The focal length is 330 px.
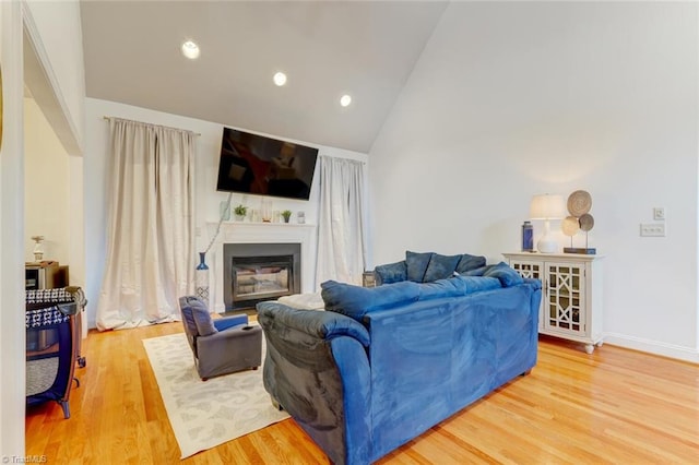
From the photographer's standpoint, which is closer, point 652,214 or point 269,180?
point 652,214

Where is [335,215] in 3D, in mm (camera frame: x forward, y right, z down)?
(6051, -247, -307)

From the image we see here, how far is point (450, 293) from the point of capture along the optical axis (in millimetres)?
2021

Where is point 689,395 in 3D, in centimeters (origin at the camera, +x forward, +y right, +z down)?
(235, 239, 115)

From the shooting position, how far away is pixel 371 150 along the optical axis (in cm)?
655

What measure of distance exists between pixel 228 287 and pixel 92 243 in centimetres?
172

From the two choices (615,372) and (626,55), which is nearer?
(615,372)

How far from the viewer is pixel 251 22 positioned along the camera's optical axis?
3.93 metres

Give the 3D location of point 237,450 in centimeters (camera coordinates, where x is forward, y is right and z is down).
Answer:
(177, -59, 116)

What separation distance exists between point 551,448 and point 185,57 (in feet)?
16.2

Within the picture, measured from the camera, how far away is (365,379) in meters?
1.54

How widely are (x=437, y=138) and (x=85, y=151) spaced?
15.4 feet

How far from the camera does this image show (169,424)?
201cm

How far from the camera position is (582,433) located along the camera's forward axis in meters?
1.91

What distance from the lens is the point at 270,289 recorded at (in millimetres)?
5414

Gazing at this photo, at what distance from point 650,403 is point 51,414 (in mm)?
3927

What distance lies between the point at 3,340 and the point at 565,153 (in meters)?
4.62

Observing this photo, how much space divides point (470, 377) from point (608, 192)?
2660mm

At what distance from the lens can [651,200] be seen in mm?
3154

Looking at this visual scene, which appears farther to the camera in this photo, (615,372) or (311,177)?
(311,177)

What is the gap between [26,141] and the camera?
3.83 meters

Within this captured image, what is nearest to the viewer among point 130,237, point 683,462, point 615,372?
point 683,462

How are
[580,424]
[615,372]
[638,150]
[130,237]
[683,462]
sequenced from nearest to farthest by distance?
1. [683,462]
2. [580,424]
3. [615,372]
4. [638,150]
5. [130,237]
